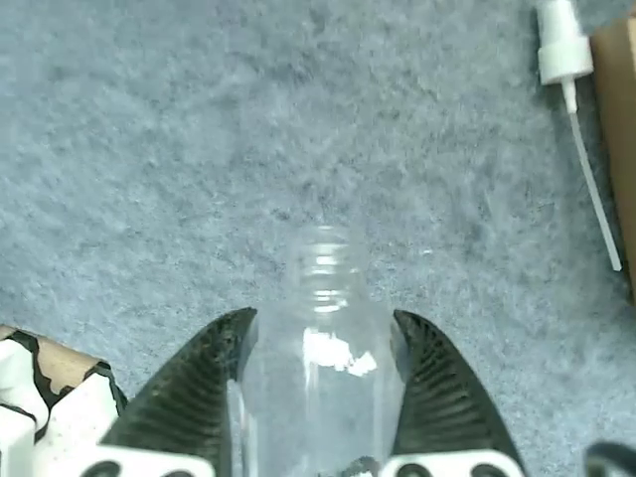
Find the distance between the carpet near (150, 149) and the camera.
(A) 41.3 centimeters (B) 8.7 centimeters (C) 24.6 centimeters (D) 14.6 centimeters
(C)
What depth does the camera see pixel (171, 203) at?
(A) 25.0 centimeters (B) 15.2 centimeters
(A)
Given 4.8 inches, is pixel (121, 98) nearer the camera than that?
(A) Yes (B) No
(B)
